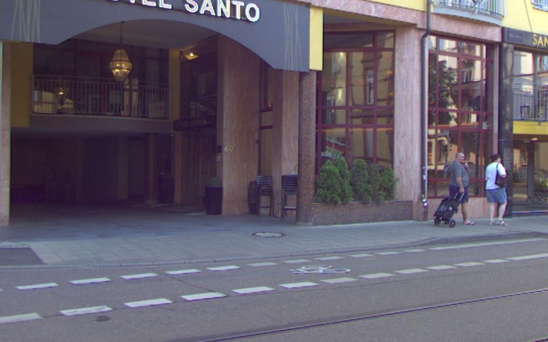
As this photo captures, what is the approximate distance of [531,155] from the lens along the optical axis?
2537 centimetres

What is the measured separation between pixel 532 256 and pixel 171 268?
643 centimetres

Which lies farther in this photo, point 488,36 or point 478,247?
point 488,36

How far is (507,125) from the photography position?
18.0 metres

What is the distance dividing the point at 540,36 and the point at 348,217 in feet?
28.9

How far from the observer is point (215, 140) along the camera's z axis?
17394mm

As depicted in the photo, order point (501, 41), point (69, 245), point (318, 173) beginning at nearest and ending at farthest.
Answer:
point (69, 245) → point (318, 173) → point (501, 41)

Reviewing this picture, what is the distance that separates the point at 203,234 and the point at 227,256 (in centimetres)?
222

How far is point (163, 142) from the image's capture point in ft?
76.0

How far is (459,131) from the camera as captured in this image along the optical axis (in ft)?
62.3

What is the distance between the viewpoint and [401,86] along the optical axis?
1613cm

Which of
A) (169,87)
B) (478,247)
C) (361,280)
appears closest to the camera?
(361,280)

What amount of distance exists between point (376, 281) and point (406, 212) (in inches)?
301

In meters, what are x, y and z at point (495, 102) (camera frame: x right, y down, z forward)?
(6.43, -1.91, 18.01)

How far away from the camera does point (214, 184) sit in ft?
56.2

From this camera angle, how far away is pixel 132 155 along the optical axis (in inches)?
917

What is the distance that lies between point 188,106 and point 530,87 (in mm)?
10788

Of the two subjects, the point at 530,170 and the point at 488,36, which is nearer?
the point at 488,36

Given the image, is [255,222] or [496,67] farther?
[496,67]

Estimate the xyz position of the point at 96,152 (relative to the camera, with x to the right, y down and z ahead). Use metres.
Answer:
(-7.05, -0.72, 24.03)

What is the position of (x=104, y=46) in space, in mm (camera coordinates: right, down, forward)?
(-5174, -3645, 18411)

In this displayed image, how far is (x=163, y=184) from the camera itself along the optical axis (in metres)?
20.0

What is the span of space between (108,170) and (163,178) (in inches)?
159
